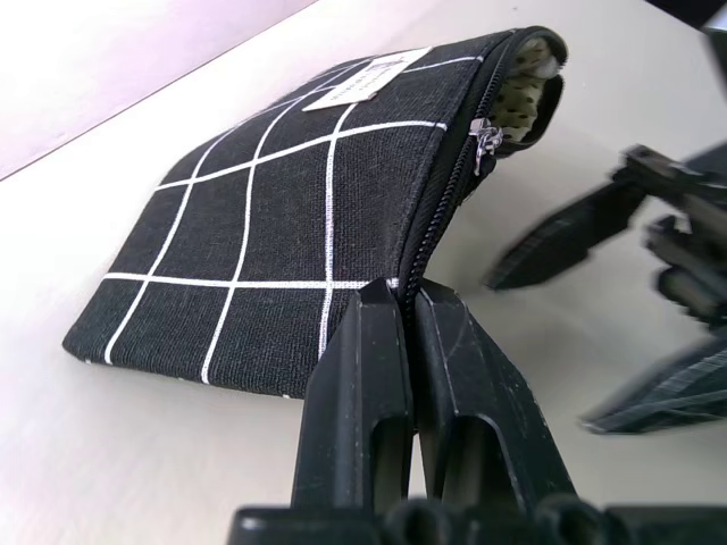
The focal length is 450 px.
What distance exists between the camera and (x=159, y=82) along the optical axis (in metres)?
0.25

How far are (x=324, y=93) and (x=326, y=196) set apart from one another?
2.35 inches

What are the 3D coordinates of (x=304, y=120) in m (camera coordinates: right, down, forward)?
(-0.020, -0.054, 0.157)

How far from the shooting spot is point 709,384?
0.329 ft

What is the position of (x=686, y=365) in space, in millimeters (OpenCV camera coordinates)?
(78, 22, 106)

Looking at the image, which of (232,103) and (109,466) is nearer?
(109,466)

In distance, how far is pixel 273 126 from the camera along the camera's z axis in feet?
0.55

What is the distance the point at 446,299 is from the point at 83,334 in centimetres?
14.2

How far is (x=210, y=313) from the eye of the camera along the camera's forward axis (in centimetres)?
13.9

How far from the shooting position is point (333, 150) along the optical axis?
13.6cm

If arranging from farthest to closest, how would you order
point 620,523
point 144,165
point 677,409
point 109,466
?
point 144,165 → point 109,466 → point 677,409 → point 620,523

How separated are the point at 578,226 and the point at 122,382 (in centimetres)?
18.5

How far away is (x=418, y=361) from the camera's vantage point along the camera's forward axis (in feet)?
0.25

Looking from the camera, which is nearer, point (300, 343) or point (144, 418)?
point (300, 343)

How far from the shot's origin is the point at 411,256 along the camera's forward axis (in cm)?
9.5

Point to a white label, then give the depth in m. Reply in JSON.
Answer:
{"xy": [366, 80], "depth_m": 0.159}

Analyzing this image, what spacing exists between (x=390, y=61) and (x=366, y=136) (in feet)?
0.17

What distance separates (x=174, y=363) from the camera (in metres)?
0.14
